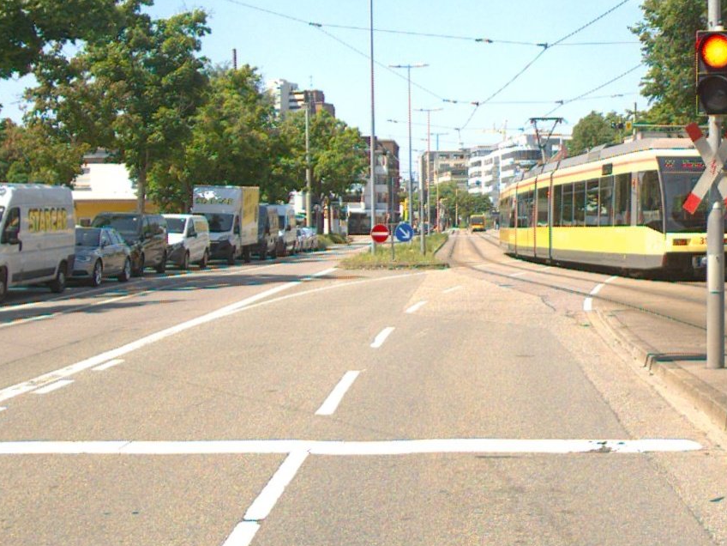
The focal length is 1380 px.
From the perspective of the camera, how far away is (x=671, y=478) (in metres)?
8.16

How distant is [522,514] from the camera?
7.20 meters

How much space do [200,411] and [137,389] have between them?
6.18 ft

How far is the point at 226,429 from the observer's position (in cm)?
1031

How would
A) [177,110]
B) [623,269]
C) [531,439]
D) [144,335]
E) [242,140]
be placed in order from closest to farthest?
[531,439] → [144,335] → [623,269] → [177,110] → [242,140]

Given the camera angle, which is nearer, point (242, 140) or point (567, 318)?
point (567, 318)

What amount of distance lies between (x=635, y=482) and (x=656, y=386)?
4235mm

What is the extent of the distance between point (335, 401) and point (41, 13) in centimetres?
2194

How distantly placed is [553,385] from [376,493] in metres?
5.07

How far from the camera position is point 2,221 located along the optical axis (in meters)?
30.3

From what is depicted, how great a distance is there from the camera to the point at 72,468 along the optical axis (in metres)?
8.74

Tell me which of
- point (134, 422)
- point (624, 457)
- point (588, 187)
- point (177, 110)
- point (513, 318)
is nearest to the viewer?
point (624, 457)

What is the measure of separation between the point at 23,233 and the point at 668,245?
1451cm

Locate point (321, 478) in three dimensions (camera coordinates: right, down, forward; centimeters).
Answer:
(-24, 116, 830)

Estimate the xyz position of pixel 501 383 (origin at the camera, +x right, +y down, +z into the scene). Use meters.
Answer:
(1.28, 0.97, 12.84)

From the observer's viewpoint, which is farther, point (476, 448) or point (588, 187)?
point (588, 187)

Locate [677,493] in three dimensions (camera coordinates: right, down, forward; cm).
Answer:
(177, 119, 774)

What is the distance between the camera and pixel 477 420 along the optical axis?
10.5 metres

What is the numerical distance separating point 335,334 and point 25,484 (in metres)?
10.6

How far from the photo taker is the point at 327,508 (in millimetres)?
7596

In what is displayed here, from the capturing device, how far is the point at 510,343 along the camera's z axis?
16.7m

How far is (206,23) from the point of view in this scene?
55657 mm

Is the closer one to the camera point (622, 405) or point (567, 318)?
point (622, 405)
